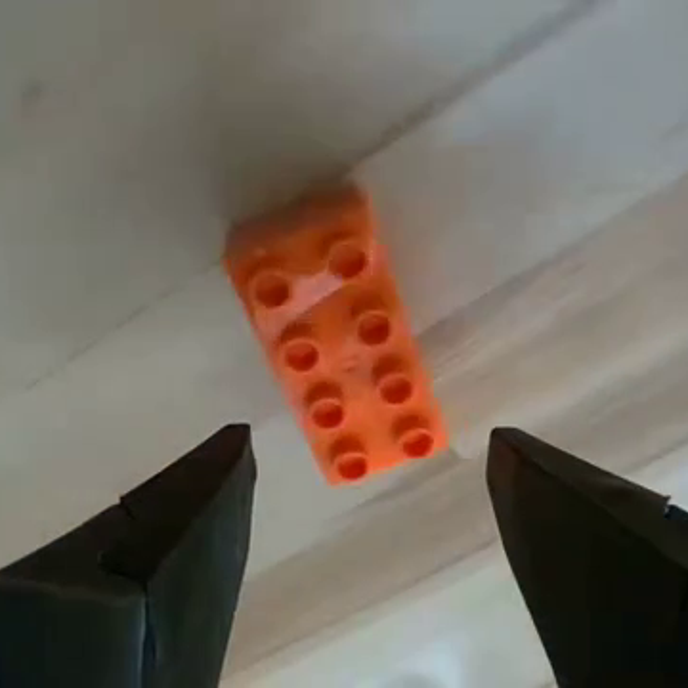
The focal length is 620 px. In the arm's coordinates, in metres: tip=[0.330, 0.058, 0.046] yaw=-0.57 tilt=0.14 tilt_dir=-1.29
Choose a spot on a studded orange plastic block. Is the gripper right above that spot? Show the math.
Studded orange plastic block: at (304, 260)
Where the gripper would land: (354, 370)
Error right in the image ≈ -0.011 m
Error up in the image ≈ 0.026 m
Image right, in the arm's axes = (cos(yaw), sin(yaw)) = (cos(-0.57), sin(-0.57)) = (0.842, -0.540)
Image up, in the arm's axes = (-sin(yaw), cos(yaw)) = (0.540, 0.842)
Move = error right * image right + error up * image up = -0.011 * (0.842, -0.540) + 0.026 * (0.540, 0.842) = (0.005, 0.028) m
New position = tip + move = (0.330, 0.058) + (0.005, 0.028) = (0.335, 0.086) m
Length of the move = sqrt(0.005^2 + 0.028^2) = 0.028 m
Lined up (within 0.02 m)? 0.028 >= 0.02, so no
